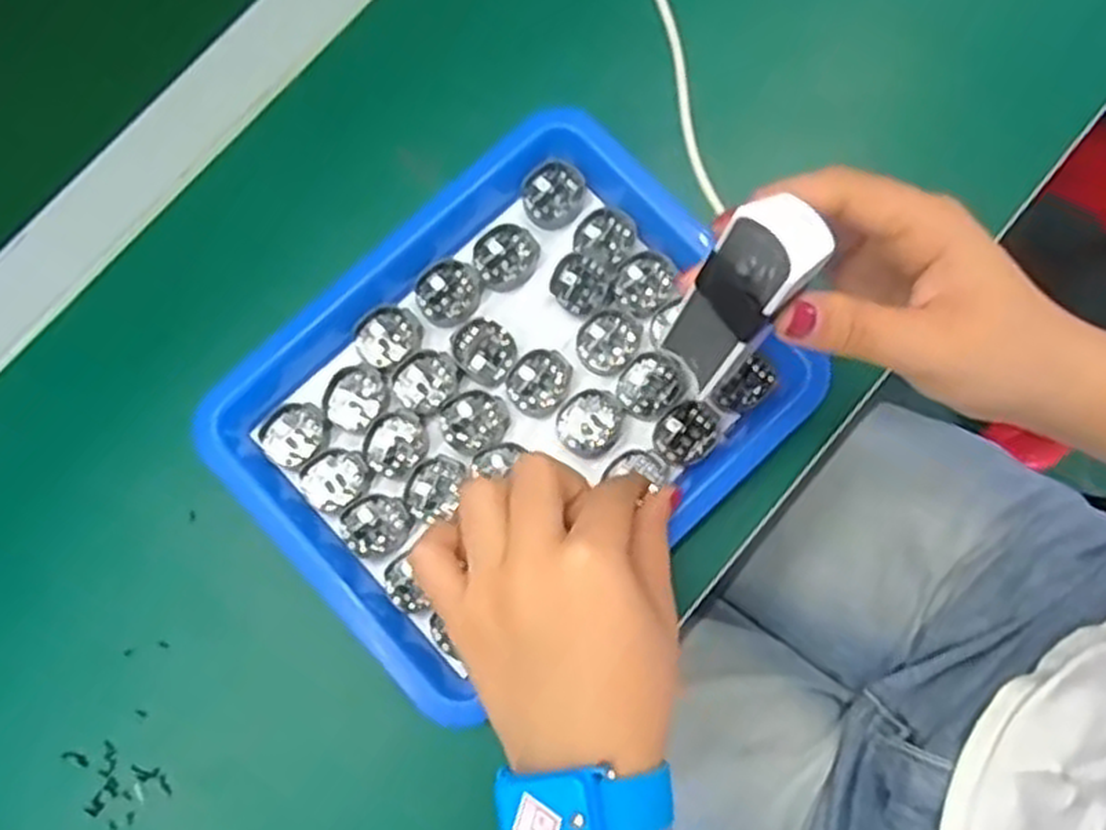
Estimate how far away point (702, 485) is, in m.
0.35
